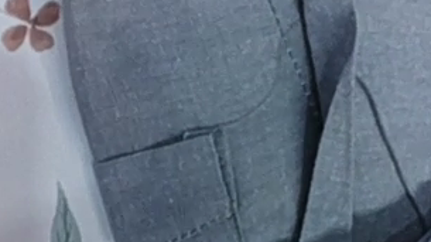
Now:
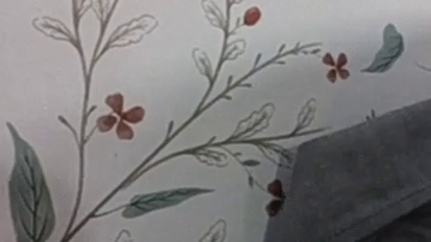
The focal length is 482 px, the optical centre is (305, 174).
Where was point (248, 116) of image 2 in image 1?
out of view
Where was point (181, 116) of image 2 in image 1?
out of view
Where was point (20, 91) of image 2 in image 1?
out of view
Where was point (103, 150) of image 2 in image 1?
out of view
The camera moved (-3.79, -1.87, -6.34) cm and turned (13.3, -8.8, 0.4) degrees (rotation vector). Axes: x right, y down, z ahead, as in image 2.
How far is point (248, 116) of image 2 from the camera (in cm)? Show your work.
Match in image 1: out of view, so can't triangulate
Estimated depth: about 16.0 cm
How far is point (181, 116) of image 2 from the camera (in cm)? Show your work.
Match in image 1: out of view, so can't triangulate
Estimated depth: about 14.8 cm
